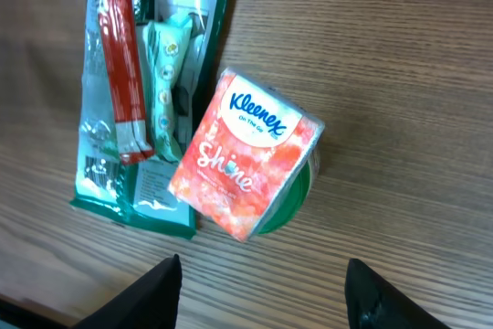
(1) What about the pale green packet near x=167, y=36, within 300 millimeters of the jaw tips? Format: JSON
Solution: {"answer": true}
